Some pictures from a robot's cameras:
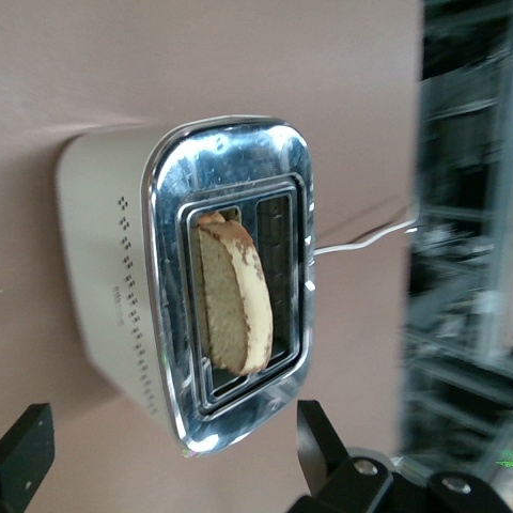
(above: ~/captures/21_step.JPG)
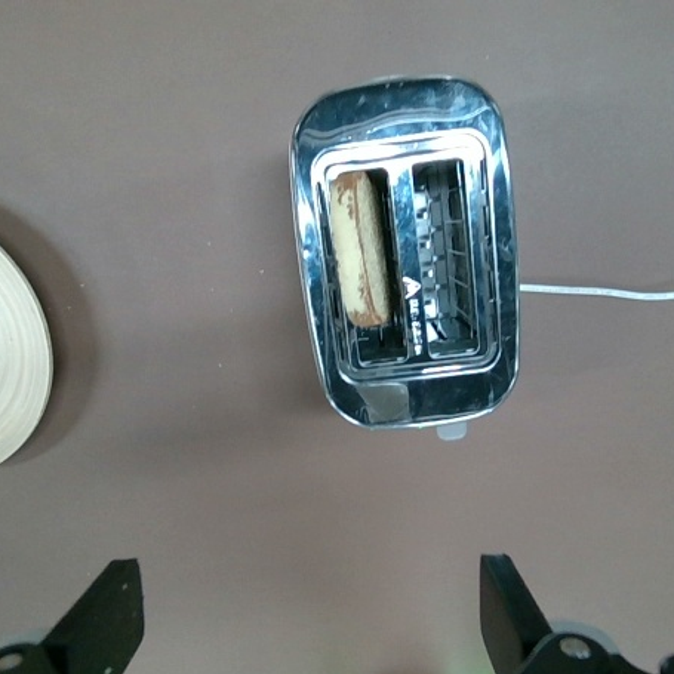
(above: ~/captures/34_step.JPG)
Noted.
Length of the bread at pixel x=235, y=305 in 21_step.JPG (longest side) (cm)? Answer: 10.0 centimetres
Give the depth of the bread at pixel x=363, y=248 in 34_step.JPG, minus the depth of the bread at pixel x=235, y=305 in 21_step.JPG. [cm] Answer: 15.8 centimetres
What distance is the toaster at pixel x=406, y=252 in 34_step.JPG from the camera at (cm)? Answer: 40.8 centimetres
